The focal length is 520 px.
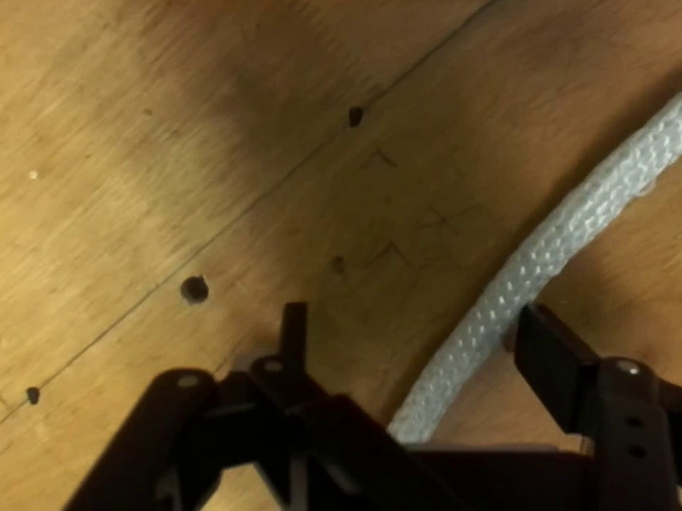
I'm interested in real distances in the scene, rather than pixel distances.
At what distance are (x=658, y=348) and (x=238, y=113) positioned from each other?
15.7 centimetres

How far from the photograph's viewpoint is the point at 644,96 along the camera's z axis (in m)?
0.163

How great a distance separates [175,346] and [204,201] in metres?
0.051

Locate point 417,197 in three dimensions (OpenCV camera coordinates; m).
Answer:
(0.024, -0.019, 0.168)

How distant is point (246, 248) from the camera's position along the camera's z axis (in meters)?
0.171

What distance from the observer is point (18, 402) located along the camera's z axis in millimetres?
180

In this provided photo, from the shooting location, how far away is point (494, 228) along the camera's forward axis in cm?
17.0

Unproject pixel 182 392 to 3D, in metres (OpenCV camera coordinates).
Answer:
(-0.033, 0.029, 0.107)

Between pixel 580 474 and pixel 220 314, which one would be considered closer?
pixel 580 474

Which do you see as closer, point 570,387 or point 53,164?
point 570,387

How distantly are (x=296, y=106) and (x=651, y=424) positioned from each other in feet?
0.410

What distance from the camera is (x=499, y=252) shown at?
171 millimetres

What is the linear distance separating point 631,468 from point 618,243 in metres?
0.104

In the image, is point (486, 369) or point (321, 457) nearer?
point (321, 457)

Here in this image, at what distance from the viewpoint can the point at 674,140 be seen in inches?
6.35

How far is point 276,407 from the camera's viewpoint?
0.105 meters

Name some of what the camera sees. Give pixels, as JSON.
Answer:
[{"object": "rope", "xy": [572, 226]}]

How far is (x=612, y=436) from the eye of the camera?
92 millimetres
